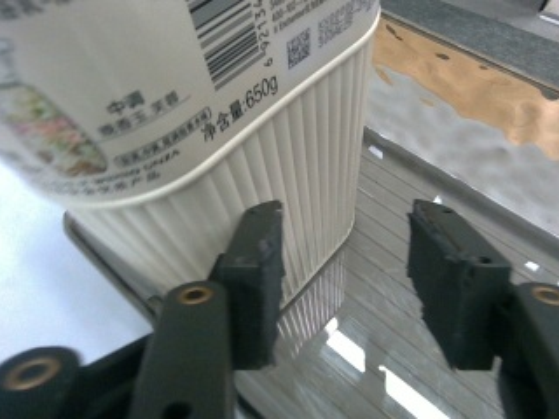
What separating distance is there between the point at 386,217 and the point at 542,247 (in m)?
0.08

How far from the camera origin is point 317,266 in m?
0.18

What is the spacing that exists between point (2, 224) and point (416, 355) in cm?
23.0

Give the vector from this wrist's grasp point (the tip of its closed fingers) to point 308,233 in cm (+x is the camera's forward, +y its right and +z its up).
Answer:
(2.7, -0.8, -0.2)

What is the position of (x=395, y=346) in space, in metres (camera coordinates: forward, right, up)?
(0.165, 0.052, -0.061)

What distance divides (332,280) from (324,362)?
3.8 cm

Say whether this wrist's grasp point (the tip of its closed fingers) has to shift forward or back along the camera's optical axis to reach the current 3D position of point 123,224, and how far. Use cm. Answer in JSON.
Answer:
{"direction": "back", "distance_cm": 2.9}

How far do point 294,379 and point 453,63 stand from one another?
15.4 cm

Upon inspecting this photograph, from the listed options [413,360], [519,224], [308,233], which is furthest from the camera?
[519,224]

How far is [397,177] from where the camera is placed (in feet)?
0.68

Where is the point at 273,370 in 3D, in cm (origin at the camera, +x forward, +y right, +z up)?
(16.6, -0.2, -7.1)

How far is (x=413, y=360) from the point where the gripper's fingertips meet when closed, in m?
0.09

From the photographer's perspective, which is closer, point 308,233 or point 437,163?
point 308,233

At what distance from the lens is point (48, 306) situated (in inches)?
7.71

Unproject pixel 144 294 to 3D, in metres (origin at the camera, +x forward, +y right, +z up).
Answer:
(0.193, -0.066, -0.042)

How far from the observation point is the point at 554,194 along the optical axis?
16.5 centimetres

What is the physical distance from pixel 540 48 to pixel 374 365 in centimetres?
138.1

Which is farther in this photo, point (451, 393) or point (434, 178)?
point (434, 178)

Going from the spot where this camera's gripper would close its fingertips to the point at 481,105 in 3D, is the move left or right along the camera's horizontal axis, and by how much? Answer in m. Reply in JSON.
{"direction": "right", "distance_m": 0.071}

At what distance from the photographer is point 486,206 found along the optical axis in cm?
19.3

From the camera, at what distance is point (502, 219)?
188 millimetres

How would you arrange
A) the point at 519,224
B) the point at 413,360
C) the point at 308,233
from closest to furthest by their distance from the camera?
the point at 308,233
the point at 413,360
the point at 519,224

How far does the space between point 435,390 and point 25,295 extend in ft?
0.66

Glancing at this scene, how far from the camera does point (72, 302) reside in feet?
0.64

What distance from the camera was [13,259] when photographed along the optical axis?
0.21 meters

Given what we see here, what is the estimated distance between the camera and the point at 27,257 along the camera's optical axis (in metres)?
0.21

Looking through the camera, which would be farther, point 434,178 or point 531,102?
point 434,178
